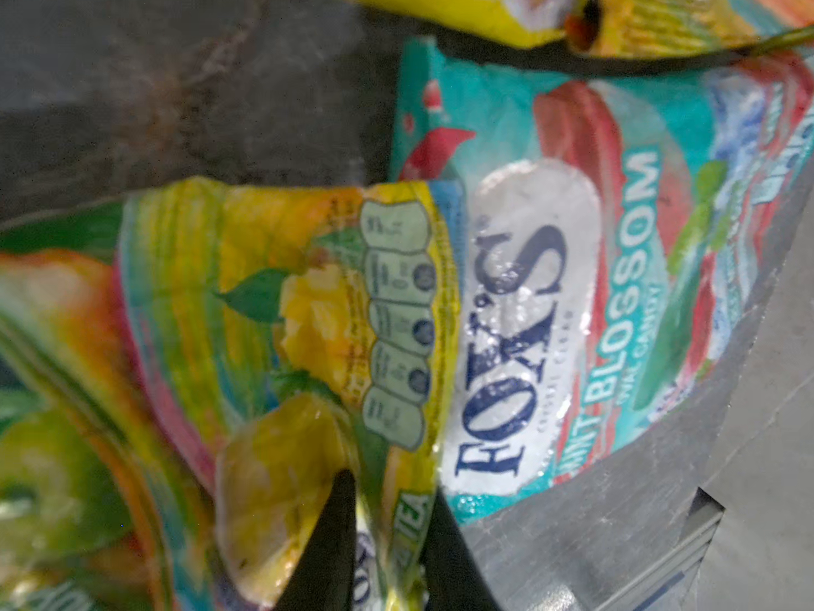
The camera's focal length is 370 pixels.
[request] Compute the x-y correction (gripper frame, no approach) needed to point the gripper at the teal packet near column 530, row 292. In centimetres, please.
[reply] Move the gripper 3.1 centimetres to the right and 5.0 centimetres up.
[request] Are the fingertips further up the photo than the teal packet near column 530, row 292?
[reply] No.
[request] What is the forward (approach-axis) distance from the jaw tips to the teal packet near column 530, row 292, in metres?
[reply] About 0.007 metres, forward only.
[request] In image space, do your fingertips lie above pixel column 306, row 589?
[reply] Yes.
